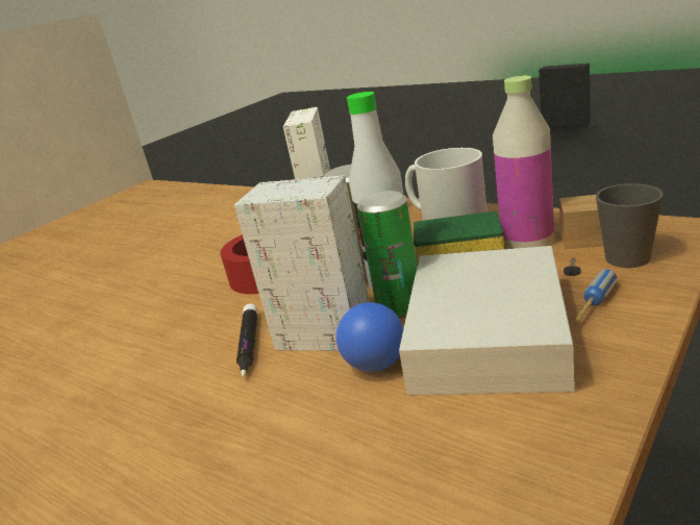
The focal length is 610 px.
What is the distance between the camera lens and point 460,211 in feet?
2.663

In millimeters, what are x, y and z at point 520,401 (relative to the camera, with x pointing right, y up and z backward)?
(145, -119, -521)

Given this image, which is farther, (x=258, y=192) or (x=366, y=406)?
(x=258, y=192)

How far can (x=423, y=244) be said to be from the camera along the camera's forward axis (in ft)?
2.470

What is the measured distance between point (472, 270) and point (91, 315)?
52.1 cm

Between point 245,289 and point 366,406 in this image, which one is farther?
point 245,289

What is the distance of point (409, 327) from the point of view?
563 mm

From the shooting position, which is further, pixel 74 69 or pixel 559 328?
pixel 74 69

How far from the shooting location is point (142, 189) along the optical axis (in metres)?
1.380

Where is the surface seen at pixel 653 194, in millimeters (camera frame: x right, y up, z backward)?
(338, 76, -677)

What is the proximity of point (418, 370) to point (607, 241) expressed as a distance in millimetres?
297

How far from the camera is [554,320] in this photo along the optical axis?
1.743ft

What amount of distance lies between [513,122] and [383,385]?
1.132 feet

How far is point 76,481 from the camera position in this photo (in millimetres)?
533

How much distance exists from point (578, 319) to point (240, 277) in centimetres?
41.8

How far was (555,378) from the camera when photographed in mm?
516

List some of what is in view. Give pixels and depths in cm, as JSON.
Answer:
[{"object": "bottle", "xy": [523, 170], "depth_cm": 71.7}, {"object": "cup", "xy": [628, 223], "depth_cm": 65.5}, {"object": "sponge", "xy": [458, 234], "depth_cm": 75.1}, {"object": "screwdriver", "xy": [598, 290], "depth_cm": 62.1}]

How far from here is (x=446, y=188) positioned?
799 millimetres
